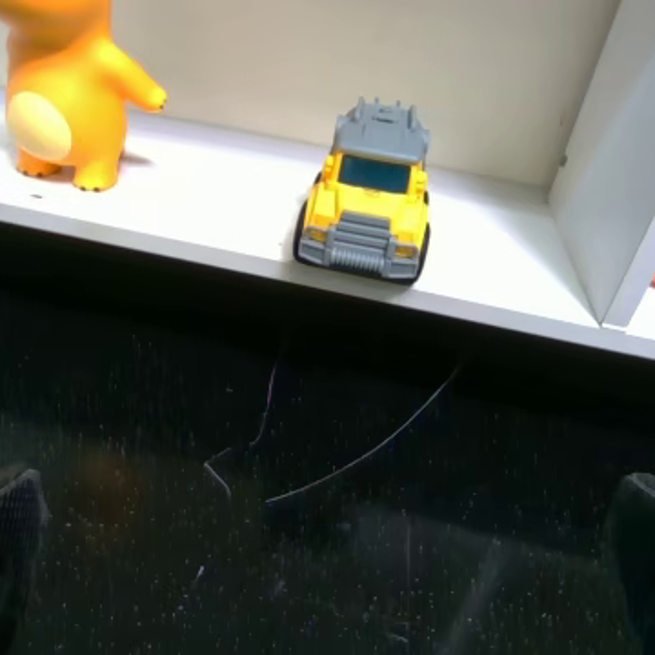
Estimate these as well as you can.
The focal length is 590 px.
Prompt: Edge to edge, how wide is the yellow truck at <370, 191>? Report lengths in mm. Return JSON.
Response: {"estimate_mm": 52}

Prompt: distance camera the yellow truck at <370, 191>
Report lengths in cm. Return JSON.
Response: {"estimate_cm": 26.8}

